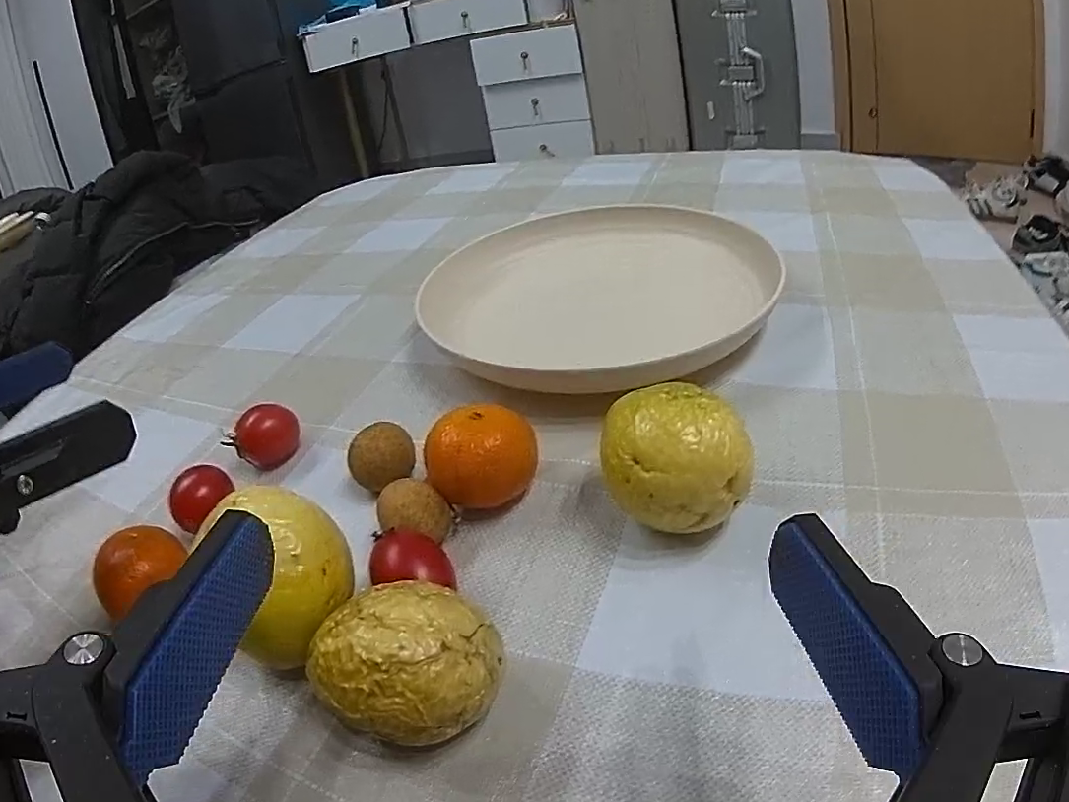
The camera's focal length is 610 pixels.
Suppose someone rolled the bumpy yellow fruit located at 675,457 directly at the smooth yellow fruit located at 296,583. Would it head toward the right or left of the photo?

left

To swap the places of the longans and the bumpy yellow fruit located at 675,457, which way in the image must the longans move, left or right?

right

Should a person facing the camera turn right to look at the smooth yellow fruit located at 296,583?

yes

